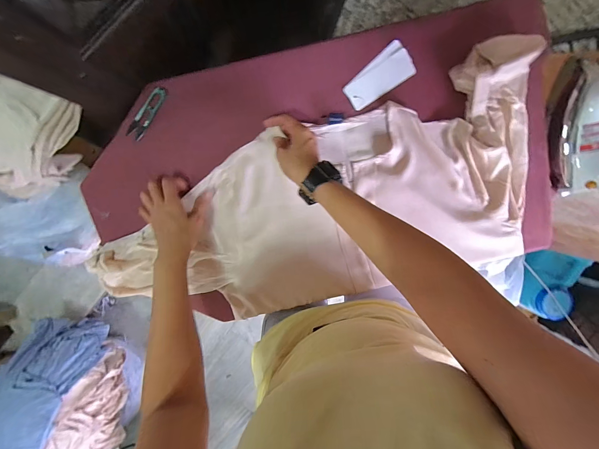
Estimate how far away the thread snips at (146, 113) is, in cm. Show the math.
Edges: (165, 87), (134, 138)
Actual size ≈ 10.1 cm
Apparent size = √((165 - 134)² + (138 - 87)²) = 60 px
Focal length ≈ 270 px
Depth = focal length · actual size / apparent size = 270 · 10.1 / 60 = 45.5 cm
